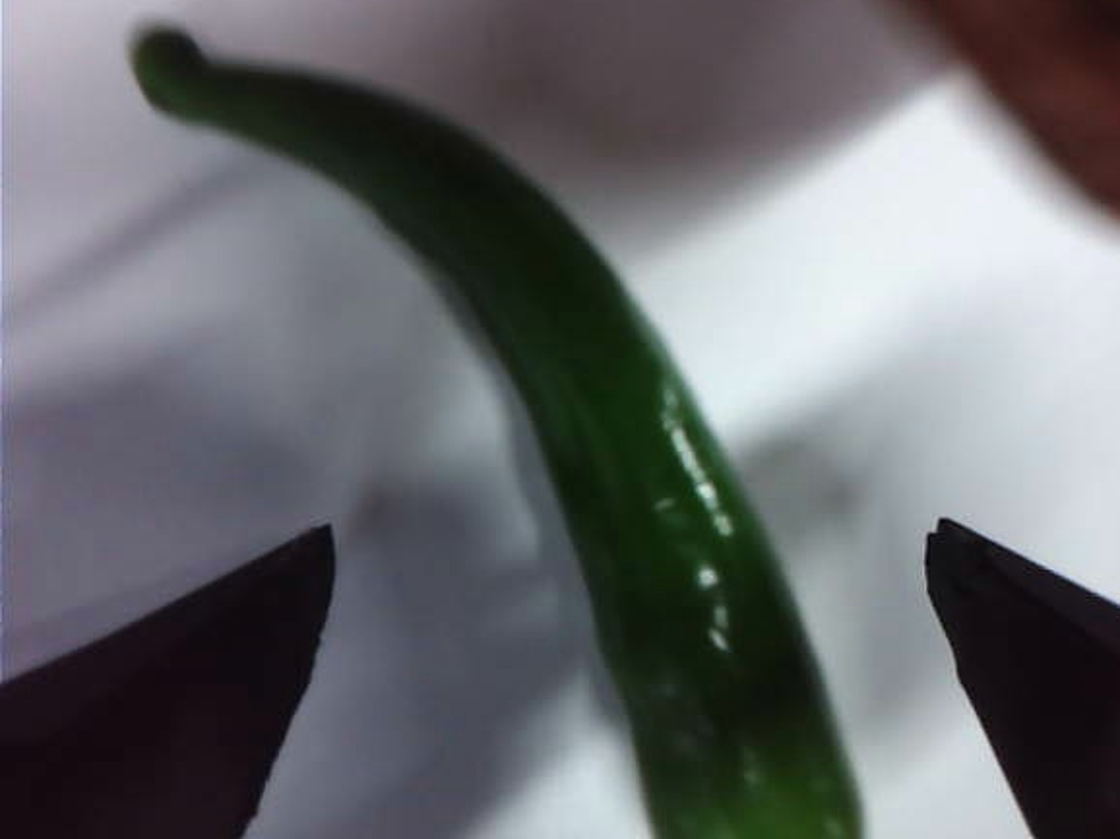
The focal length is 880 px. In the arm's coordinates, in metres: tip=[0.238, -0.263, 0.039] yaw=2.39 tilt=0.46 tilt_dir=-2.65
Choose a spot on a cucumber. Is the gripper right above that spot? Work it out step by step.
Cucumber: at (621, 471)
Going straight down, the gripper lands at: (634, 553)
Error right in the picture ≈ -0.005 m
Error up in the picture ≈ 0.012 m
Picture right, in the arm's axes = (cos(yaw), sin(yaw)) = (cos(2.39), sin(2.39)) = (-0.731, 0.683)
Picture up, in the arm's axes = (-sin(yaw), cos(yaw)) = (-0.683, -0.731)
Move = error right · picture right + error up · picture up = -0.005 · (-0.731, 0.683) + 0.012 · (-0.683, -0.731) = (-0.005, -0.012) m
Target = tip + move = (0.238, -0.263) + (-0.005, -0.012) = (0.233, -0.275) m
Distance to move = √((-0.005)² + (-0.012)²) = 0.013 m
Lined up (within 0.02 m)? 0.013 < 0.02, so yes
